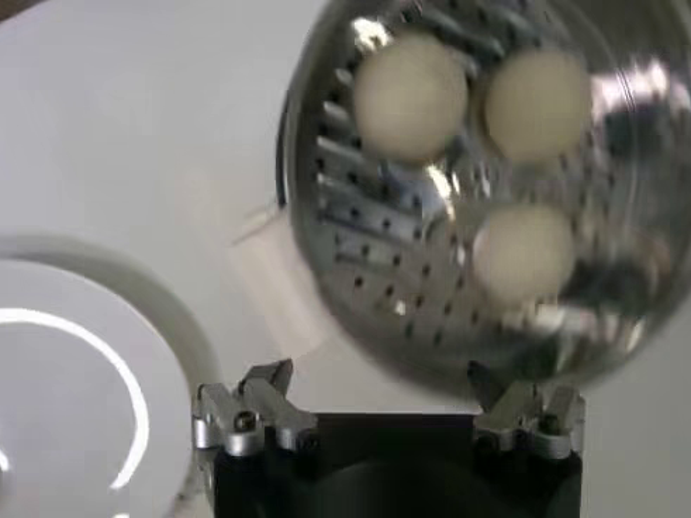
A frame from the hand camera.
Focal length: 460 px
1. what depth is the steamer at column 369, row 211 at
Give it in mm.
approx. 329 mm
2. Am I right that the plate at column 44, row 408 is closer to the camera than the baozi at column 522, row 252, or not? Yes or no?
no
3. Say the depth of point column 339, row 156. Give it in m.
approx. 0.319 m
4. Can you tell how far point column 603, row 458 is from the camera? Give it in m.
approx. 0.589 m
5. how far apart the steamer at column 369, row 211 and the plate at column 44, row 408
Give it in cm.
approx. 36.6 cm
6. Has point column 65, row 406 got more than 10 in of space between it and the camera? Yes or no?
yes
